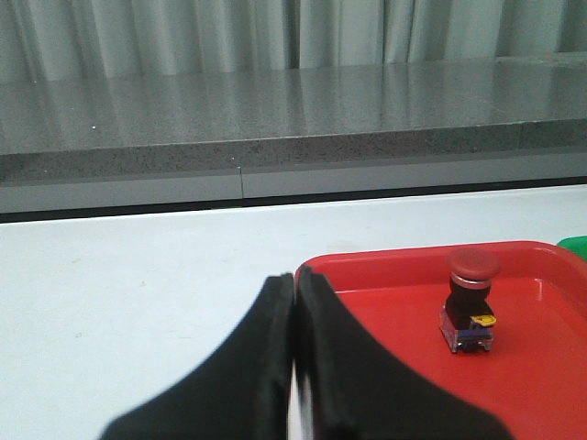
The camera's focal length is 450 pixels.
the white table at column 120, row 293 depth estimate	0.456 meters.
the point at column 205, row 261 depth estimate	0.506 meters.
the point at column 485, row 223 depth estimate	0.552 meters.
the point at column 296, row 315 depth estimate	0.110 meters.
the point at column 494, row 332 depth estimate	0.378 meters.
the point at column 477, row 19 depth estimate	1.160 meters.
